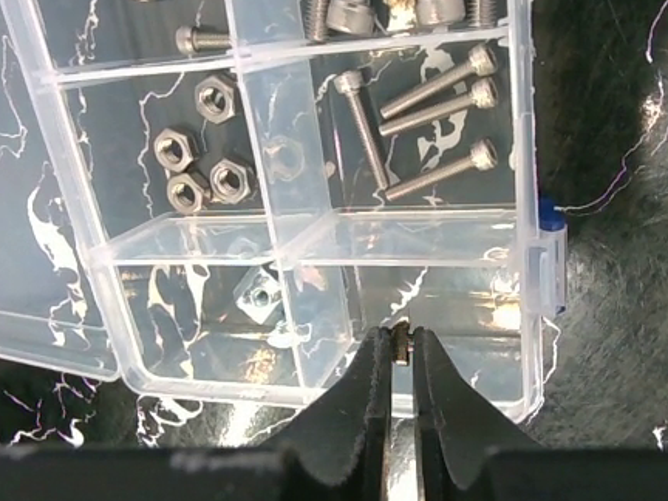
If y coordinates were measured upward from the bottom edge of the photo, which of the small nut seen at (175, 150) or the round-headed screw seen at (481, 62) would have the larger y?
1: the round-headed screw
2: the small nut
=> 1
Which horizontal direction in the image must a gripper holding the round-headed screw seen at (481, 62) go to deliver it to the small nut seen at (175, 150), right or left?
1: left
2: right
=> 1
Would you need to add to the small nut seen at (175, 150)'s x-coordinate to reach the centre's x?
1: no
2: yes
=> 2
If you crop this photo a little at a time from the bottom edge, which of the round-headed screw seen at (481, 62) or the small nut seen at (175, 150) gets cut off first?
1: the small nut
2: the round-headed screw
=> 1
